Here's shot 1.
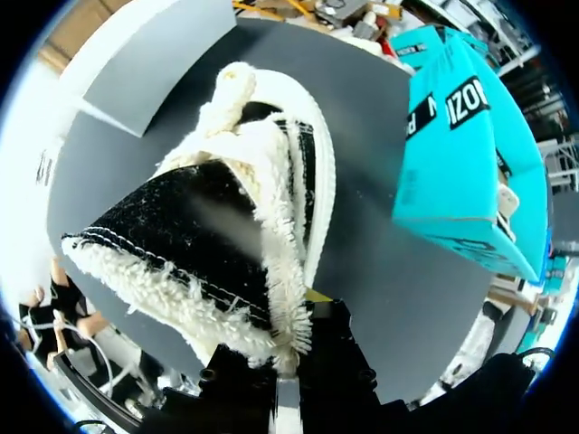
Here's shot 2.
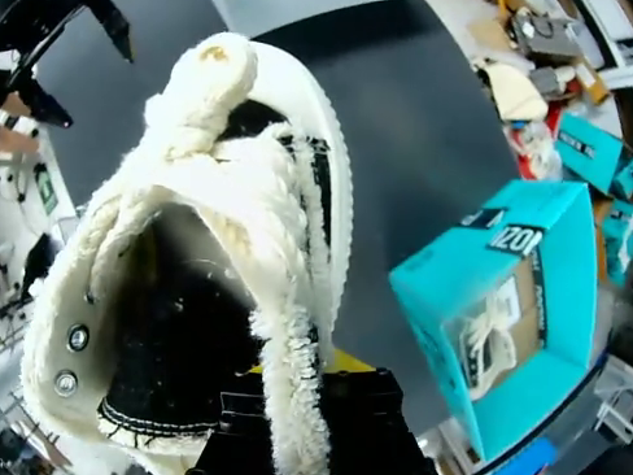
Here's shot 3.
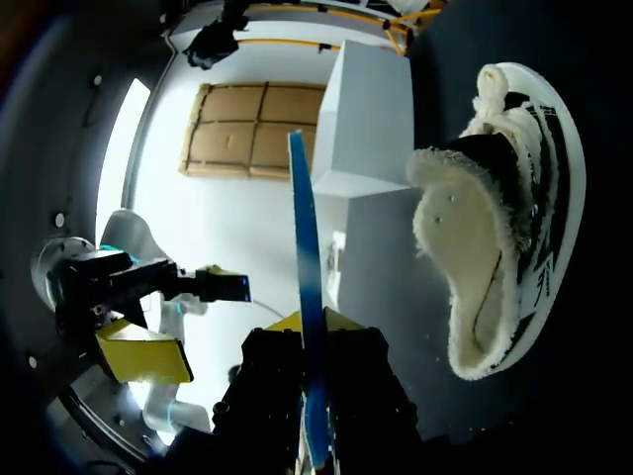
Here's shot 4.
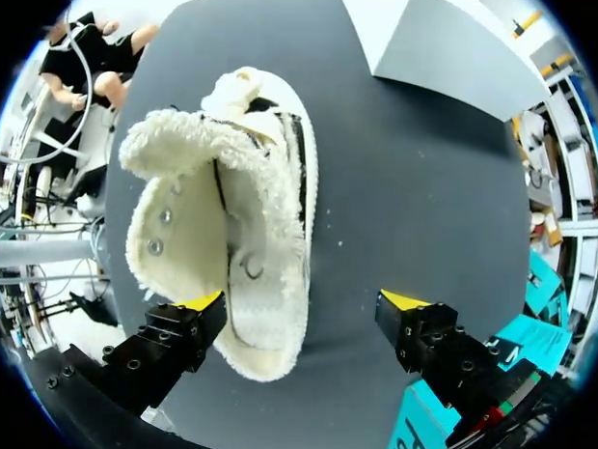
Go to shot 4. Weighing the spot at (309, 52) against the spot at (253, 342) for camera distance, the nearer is the spot at (253, 342).
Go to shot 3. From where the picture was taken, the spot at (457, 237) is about 126 mm away.
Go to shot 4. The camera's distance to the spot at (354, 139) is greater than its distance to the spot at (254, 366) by 48 mm.
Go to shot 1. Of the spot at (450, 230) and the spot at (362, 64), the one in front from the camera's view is the spot at (450, 230).
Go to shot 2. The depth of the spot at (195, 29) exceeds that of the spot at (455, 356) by 61 mm.
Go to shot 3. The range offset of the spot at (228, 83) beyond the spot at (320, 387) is 1211 mm.
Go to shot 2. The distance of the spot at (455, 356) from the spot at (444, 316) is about 52 mm.
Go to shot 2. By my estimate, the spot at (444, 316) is 232 mm from the camera.
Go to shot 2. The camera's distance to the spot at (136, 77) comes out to 299 mm.
